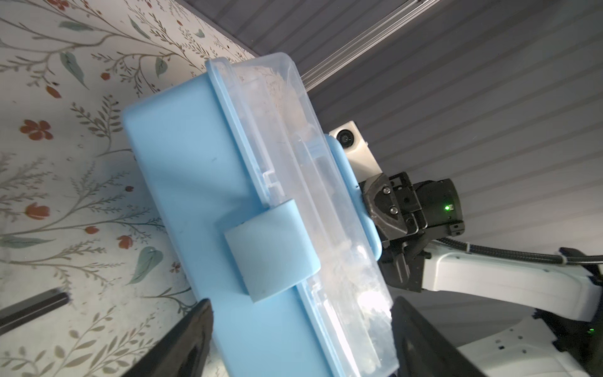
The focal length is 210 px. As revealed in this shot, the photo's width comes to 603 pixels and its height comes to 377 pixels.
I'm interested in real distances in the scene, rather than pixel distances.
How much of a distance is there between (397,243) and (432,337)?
252mm

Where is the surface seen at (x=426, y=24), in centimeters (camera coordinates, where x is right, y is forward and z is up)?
(35.3, 59.7, 43.3)

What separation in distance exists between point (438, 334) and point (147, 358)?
0.304 ft

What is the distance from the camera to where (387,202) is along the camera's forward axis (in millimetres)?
230

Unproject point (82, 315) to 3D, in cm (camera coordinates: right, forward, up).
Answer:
(-15.7, 15.1, -8.5)

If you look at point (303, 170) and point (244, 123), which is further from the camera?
point (303, 170)

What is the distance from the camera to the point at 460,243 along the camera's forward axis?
0.321 meters

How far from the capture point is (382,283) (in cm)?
16.3

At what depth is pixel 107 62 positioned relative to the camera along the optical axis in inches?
8.74

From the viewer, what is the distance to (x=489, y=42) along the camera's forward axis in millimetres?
541

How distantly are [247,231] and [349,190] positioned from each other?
0.100 meters

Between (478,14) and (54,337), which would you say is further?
(478,14)

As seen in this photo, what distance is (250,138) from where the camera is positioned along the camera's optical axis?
0.133m

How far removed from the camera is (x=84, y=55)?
0.672 feet

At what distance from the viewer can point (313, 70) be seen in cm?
72.9

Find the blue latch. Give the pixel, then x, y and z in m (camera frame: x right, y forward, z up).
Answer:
(271, 251), at (-0.017, 0.120, -0.033)

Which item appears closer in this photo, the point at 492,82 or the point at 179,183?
the point at 179,183

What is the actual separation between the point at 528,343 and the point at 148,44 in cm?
64.2
